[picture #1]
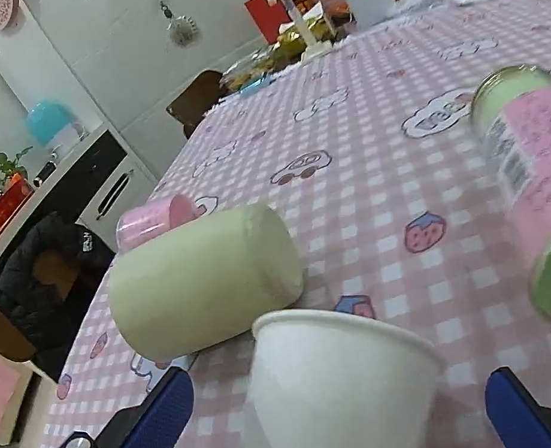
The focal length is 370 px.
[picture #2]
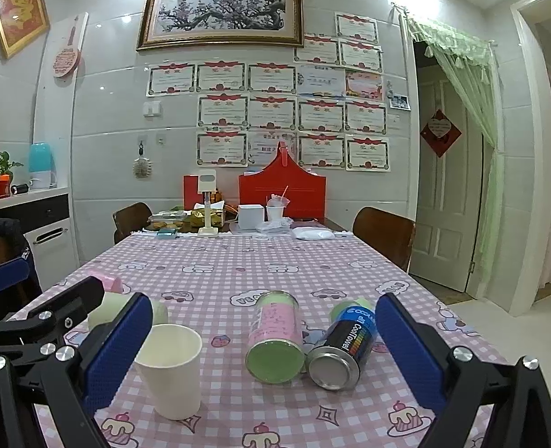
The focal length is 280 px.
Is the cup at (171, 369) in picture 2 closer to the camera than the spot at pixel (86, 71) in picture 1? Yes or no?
Yes.
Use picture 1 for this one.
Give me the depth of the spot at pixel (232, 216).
Approximately 198 millimeters.
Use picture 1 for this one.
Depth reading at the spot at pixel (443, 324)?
Approximately 154 millimeters.
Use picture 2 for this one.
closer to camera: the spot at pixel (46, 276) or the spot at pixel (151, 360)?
The spot at pixel (151, 360).
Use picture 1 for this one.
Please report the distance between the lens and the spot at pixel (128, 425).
Approximately 78 millimeters.
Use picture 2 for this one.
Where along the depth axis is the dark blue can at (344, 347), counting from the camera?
Approximately 270 millimeters.
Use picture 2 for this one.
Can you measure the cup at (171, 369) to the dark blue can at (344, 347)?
Approximately 173 millimeters.
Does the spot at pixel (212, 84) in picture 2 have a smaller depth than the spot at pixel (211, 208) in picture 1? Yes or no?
No.
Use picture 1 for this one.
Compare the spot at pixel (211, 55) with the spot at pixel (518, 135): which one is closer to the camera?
The spot at pixel (518, 135).
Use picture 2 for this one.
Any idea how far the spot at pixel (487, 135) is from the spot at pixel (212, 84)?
Approximately 1880 millimeters.
